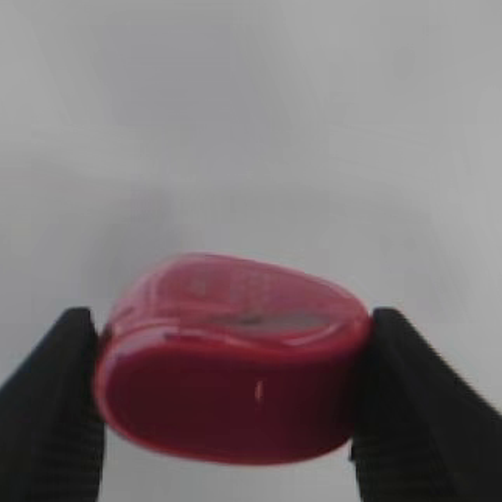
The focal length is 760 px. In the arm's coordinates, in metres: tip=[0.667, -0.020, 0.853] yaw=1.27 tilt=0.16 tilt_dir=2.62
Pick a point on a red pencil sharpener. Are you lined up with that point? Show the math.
Red pencil sharpener: pixel (227, 358)
Spot straight below the gripper: (226, 329)
Offset right in the picture ≈ -0.002 m
Offset up in the picture ≈ 0.006 m (as if seen from straight overhead; perspective puts the point's pixel below the landing spot)
Picture right, in the arm's axes = (cos(yaw), sin(yaw)) = (cos(1.27), sin(1.27)) = (0.296, 0.955)
Picture up, in the arm's axes = (-sin(yaw), cos(yaw)) = (-0.955, 0.296)
Move = offset right × picture right + offset up × picture up = -0.002 × (0.296, 0.955) + 0.006 × (-0.955, 0.296) = (-0.006, 0.000) m
New position = tip + move = (0.667, -0.020) + (-0.006, 0.000) = (0.661, -0.020) m
Length of the move = √((-0.006)² + 0.000²) = 0.006 m
Lined up (within 0.02 m)? 0.006 < 0.02, so yes
